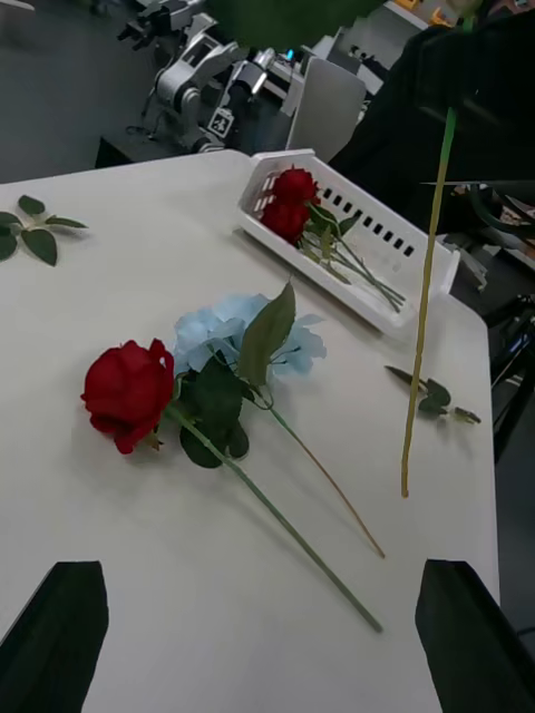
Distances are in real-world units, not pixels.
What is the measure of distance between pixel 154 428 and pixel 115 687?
0.562ft

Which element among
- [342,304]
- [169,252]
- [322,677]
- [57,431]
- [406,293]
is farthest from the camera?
[406,293]

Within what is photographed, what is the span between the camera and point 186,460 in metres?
0.381

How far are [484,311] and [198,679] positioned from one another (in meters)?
3.665

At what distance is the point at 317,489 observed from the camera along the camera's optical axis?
424mm

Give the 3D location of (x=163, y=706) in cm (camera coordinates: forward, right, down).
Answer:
(25.4, -6.0, 20.6)

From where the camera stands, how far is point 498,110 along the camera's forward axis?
6.62 inches

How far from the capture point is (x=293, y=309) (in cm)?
40.2

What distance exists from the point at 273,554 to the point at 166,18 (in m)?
2.222

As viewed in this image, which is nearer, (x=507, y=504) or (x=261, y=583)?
(x=261, y=583)

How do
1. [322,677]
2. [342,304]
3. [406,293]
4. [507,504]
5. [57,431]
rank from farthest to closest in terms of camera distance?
[507,504] → [406,293] → [342,304] → [57,431] → [322,677]

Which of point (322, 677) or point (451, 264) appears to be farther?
point (451, 264)

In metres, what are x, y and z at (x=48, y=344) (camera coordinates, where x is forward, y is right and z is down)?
(0.400, -0.199, -0.011)

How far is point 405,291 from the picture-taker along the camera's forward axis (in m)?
0.869

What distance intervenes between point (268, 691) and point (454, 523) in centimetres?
28.5

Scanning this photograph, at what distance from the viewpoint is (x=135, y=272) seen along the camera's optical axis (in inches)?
21.05

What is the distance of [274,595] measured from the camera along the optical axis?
1.087 feet

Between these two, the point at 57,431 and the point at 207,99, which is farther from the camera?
the point at 207,99

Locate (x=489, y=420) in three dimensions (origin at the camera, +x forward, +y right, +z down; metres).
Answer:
(0.679, 0.351, 0.100)

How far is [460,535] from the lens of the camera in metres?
0.469

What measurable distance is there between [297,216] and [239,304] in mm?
352

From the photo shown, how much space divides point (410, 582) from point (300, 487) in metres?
0.130

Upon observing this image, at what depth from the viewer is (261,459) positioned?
1.376 ft
